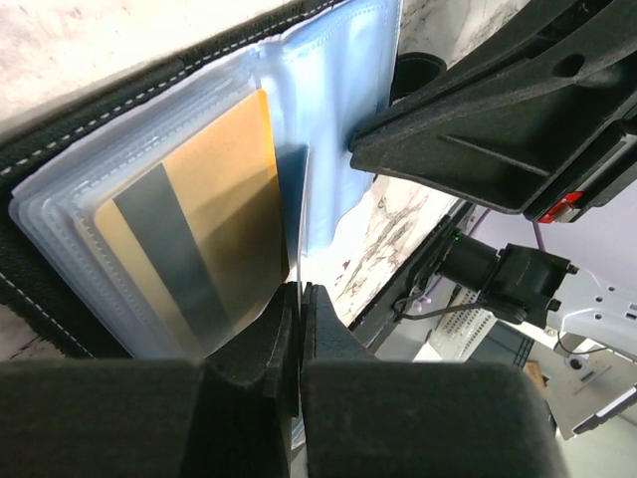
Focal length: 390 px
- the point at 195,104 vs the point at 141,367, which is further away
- Between the point at 195,104 and the point at 141,367, the object deeper in the scene is the point at 195,104.
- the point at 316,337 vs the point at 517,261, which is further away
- Between the point at 316,337 and the point at 517,261, the object deeper in the scene is the point at 517,261.
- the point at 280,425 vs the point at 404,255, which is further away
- Between the point at 280,425 and the point at 404,255, the object deeper in the scene is the point at 404,255.
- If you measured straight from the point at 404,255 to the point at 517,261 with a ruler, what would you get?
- The distance of the point at 404,255 from the point at 517,261 is about 161 millimeters.
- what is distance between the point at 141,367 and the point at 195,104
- The Euclidean distance from the point at 141,367 to the point at 195,104 measures 73 millimeters.
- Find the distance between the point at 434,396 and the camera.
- The point at 434,396 sits 32 millimeters from the camera.
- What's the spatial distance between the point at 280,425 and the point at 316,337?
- The real-world distance between the point at 280,425 and the point at 316,337 is approximately 30 millimeters.
